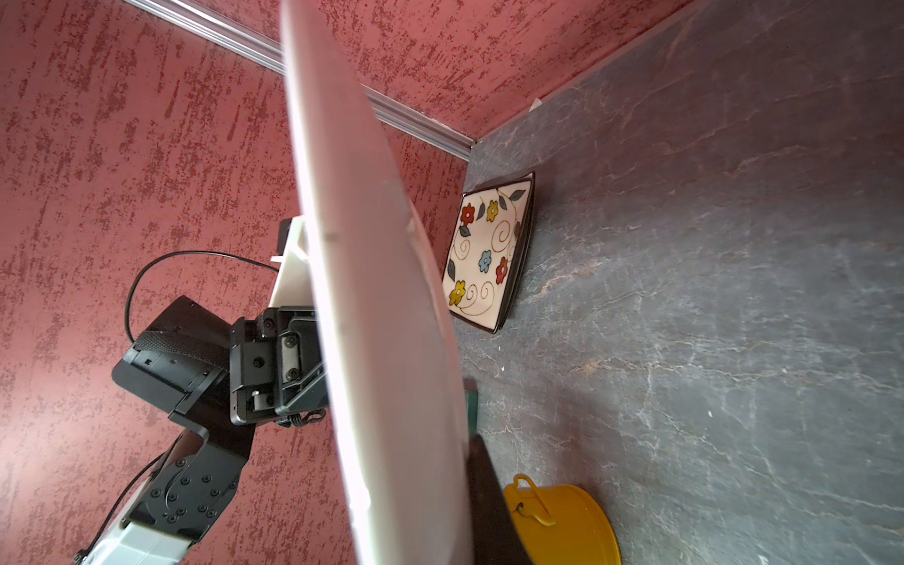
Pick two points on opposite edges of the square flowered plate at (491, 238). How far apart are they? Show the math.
Real size: about 21.3 cm
Opposite edges: (469, 322), (504, 184)
Apparent size = sqrt((504 - 469)^2 + (322 - 184)^2) = 142 px
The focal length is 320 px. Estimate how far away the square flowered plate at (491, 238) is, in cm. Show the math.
Depth = focal length * real size / apparent size = 320 * 21.3 / 142 = 48.0 cm
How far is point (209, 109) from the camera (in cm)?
54.2
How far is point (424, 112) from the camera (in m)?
0.667
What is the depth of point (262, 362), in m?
0.216
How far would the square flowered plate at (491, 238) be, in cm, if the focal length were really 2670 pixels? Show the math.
Depth = focal length * real size / apparent size = 2670 * 21.3 / 142 = 400.5 cm
